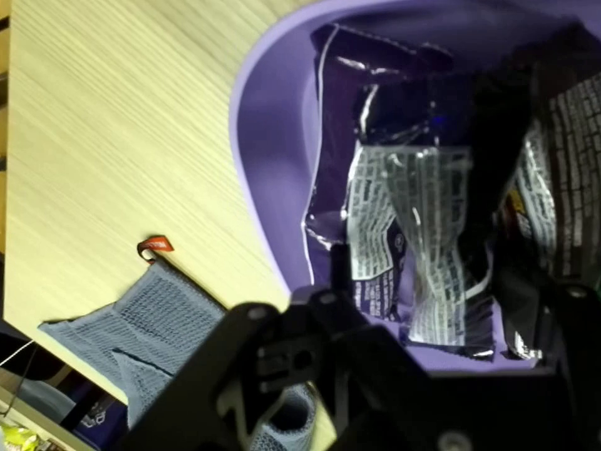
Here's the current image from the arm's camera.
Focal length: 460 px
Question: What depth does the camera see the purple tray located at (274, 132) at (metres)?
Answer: 0.195 m

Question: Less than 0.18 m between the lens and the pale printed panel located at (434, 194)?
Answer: Yes

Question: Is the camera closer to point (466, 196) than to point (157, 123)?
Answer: Yes

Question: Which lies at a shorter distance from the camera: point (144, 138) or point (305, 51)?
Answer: Point (305, 51)

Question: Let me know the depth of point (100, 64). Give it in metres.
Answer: 0.224 m

